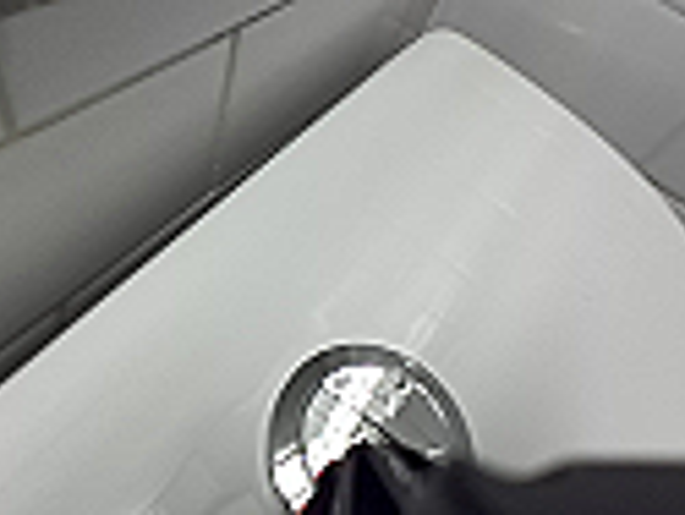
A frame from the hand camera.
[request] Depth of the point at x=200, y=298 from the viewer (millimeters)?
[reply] 235
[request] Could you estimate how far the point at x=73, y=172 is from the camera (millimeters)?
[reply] 187
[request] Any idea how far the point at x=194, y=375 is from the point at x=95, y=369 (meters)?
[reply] 0.042
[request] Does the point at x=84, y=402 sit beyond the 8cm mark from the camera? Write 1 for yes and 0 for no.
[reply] 1
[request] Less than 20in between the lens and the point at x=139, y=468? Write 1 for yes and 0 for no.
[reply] 1
